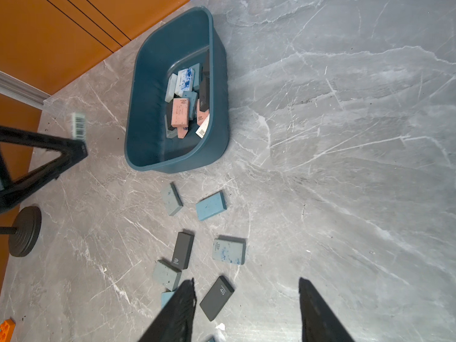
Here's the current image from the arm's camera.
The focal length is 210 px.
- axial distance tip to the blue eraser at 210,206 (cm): 18.3
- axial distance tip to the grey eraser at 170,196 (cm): 21.9
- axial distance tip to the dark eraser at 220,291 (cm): 10.9
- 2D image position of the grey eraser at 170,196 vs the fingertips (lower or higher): higher
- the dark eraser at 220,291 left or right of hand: left
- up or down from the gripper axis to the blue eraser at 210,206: down
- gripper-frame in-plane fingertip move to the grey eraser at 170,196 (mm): left by 125 / down by 92
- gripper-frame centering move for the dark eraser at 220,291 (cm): left by 3.3 / down by 15.3
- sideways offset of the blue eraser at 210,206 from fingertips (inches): left by 2.1
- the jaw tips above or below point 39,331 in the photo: above
